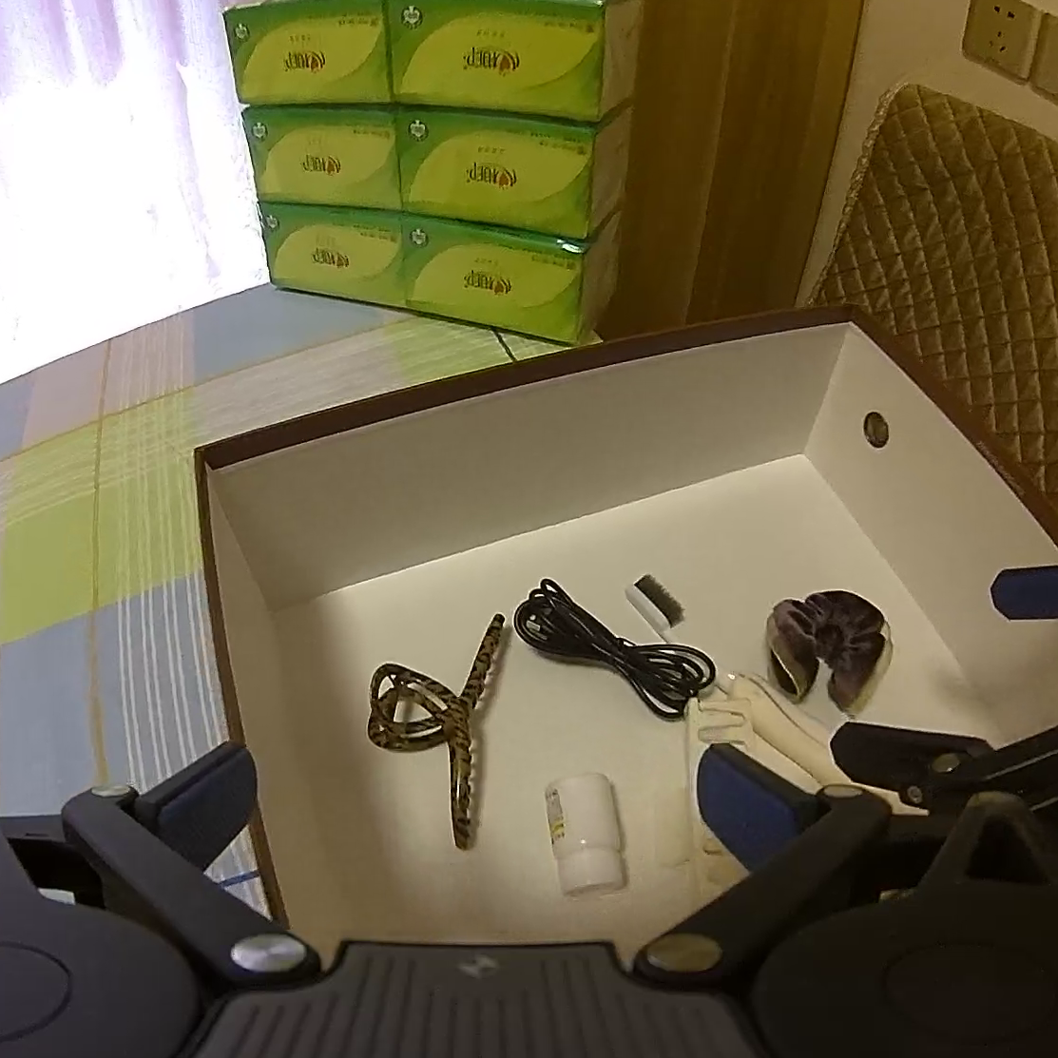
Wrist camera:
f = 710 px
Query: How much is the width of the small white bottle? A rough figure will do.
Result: 3 centimeters
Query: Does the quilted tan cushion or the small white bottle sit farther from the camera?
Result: the quilted tan cushion
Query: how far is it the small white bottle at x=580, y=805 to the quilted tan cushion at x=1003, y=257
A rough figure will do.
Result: 64 centimeters
